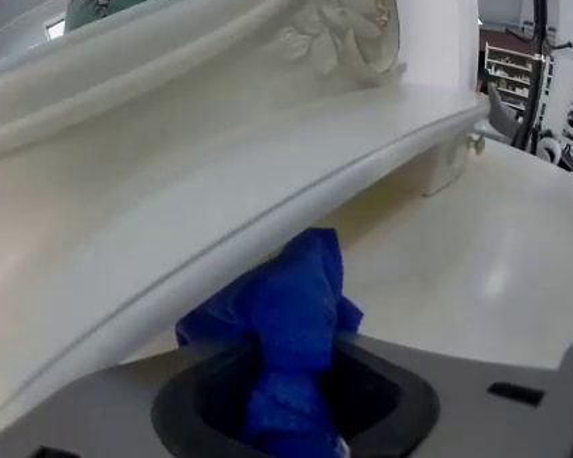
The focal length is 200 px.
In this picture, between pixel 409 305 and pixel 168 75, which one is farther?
pixel 409 305

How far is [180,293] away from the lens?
0.170 feet

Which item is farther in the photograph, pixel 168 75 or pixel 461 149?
pixel 461 149

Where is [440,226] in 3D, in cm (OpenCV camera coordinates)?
(14.1, -0.2, 16.1)

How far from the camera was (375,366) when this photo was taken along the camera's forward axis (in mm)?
61

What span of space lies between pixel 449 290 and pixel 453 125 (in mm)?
119

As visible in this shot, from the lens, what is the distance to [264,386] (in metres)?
0.075

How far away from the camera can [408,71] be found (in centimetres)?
25.4

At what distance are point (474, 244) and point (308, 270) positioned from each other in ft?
0.517

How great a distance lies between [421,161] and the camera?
0.546 ft

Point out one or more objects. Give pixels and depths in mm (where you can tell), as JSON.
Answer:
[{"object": "carved mirror ledge", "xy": [195, 194]}, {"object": "tabletop", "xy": [507, 270]}, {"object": "blue cloth", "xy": [294, 331], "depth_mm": 82}]

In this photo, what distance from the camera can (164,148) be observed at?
0.390 ft

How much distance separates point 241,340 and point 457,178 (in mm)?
282

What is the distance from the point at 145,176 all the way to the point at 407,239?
0.203 meters

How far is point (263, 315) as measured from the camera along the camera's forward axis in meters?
0.088

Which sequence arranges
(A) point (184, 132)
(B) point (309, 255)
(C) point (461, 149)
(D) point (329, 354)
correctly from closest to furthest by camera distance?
(D) point (329, 354) → (B) point (309, 255) → (A) point (184, 132) → (C) point (461, 149)

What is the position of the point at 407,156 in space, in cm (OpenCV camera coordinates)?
(6.1, -3.7, 9.2)

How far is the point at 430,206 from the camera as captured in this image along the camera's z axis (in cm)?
18.1
